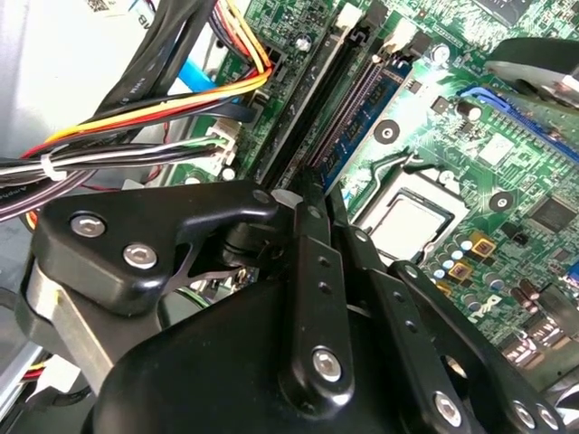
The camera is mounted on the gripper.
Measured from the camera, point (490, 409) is 8.2 centimeters away.
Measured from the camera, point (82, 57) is 16.8 centimeters away.
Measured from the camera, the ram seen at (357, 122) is 15.6 centimeters away.
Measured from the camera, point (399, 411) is 7.0 centimeters away.
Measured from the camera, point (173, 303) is 23.3 centimeters away.
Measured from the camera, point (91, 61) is 16.9 centimeters away.
